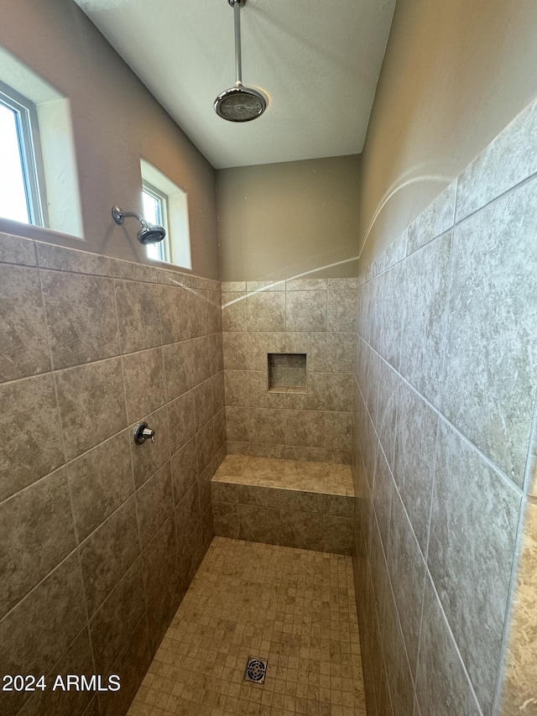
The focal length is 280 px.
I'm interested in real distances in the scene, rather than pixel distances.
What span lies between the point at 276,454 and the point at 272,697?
130 centimetres

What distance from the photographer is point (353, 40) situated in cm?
110

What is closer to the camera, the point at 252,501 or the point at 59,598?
the point at 59,598

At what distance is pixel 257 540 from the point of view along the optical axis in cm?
207

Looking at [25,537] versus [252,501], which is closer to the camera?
[25,537]

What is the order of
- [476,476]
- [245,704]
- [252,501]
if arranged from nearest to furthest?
1. [476,476]
2. [245,704]
3. [252,501]

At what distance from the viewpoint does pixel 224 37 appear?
1.07m

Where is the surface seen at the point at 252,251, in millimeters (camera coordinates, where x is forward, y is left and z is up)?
(2166, 124, 810)

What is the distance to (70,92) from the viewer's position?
3.02 ft

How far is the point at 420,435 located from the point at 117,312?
1096 mm

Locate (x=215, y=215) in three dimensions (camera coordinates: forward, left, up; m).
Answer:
(2.14, 0.40, 1.07)

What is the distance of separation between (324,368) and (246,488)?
3.42 ft

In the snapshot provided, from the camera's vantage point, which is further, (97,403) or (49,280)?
(97,403)

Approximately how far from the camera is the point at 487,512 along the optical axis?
0.35 m

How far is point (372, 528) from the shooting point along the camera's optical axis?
114cm

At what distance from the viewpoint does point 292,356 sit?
2320 mm

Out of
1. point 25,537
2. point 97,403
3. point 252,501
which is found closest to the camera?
point 25,537

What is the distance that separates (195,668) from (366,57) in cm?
280

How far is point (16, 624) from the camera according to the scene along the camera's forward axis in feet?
2.46

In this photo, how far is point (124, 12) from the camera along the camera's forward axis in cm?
97

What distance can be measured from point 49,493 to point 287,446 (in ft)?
5.59

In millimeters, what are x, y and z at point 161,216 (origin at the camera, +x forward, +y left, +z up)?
(1686, 633, 839)

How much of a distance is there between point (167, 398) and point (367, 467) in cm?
102
